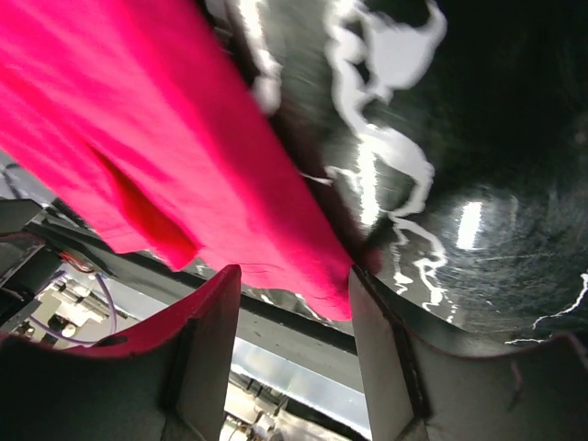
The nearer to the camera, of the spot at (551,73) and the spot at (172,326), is the spot at (551,73).
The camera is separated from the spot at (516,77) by 0.068 m.
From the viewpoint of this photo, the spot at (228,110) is 0.101 m away.
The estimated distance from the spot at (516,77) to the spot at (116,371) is 0.095 m.
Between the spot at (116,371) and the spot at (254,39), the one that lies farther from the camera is the spot at (254,39).
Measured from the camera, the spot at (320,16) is 0.076 m away.
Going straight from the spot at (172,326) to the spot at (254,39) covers 0.076 m.
